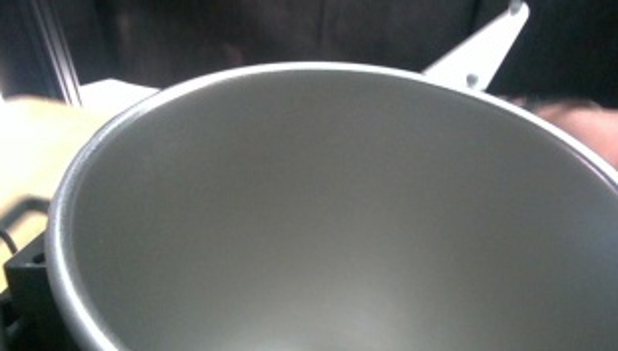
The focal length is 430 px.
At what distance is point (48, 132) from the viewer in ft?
1.426

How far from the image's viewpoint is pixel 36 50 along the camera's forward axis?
1.169m

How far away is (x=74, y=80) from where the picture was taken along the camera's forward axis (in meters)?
1.298

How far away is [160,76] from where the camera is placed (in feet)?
4.448

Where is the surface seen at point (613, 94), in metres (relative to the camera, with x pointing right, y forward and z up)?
(0.720, 1.054, 0.191)

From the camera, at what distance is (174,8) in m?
1.231

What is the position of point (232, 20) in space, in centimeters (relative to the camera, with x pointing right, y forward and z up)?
(-21.3, 119.7, 42.7)

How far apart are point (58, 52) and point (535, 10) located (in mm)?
1255

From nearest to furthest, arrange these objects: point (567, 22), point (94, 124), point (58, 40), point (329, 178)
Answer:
point (329, 178) < point (94, 124) < point (567, 22) < point (58, 40)

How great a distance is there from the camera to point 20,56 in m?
1.170

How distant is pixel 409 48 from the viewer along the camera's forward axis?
3.592 feet

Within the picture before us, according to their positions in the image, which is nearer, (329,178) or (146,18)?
(329,178)

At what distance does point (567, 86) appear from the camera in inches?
42.28

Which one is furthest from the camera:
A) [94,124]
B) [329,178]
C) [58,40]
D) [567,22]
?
[58,40]

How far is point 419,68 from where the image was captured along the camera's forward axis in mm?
1110

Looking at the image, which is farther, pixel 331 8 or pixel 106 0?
pixel 106 0

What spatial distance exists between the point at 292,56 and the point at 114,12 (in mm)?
576

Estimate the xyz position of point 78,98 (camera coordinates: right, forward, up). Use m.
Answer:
(-0.719, 1.322, 0.239)

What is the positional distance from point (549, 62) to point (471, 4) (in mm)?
235

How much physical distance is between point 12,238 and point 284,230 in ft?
0.995

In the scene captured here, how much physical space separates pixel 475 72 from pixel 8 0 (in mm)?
1254

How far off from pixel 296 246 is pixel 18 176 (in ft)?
1.208
